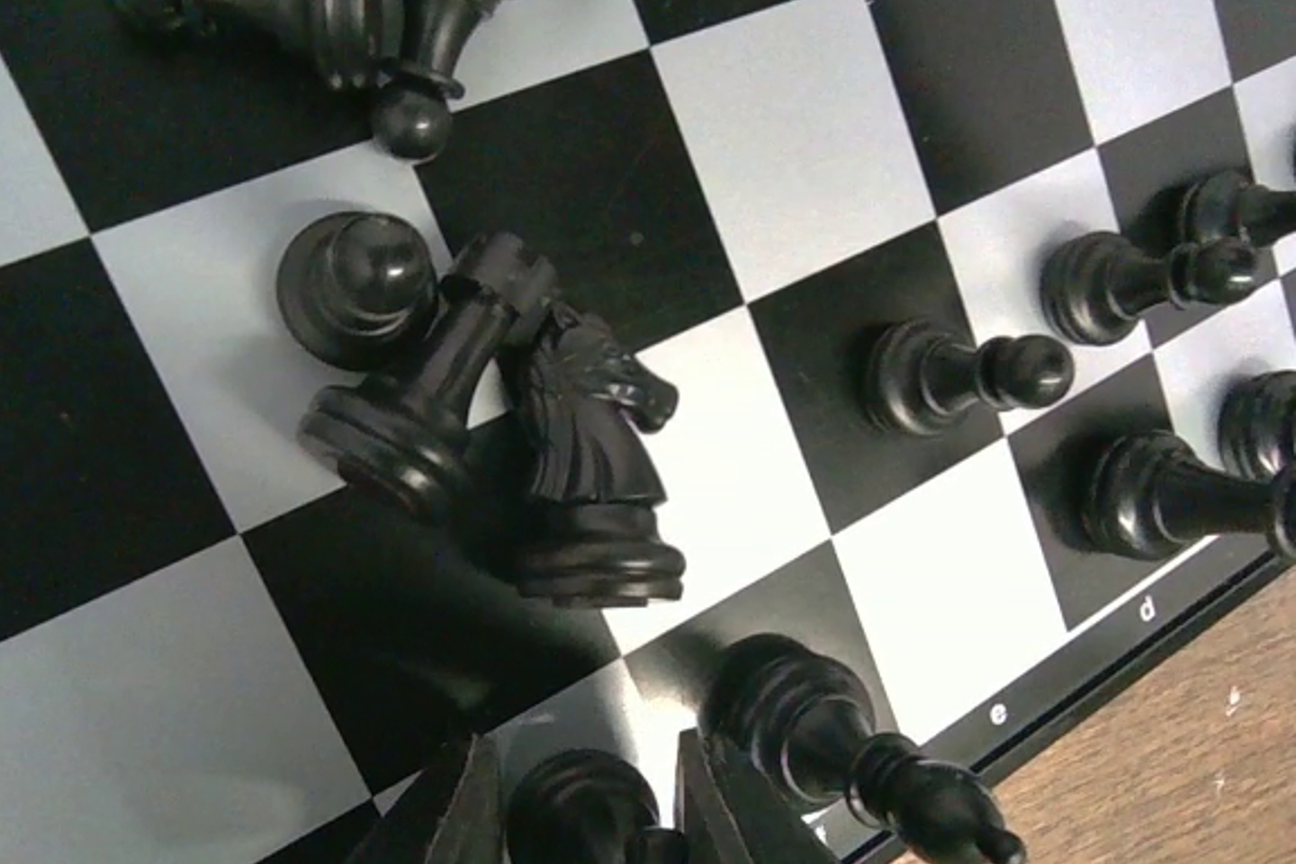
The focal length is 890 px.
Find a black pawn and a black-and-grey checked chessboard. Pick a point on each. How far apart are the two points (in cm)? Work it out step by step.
Black pawn: pixel (928, 376), depth ≈ 10.6 cm
Black-and-grey checked chessboard: pixel (167, 658), depth ≈ 8.7 cm
Gap across the image ≈ 8.8 cm
Depth gap = 10.6 - 8.7 = 1.9 cm
Total distance = √(gap across the image² + depth gap²) = √(8.8² + 1.9²) = 9.0 cm
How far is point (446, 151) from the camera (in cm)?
9.4
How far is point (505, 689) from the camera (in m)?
0.099
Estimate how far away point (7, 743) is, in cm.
8.2
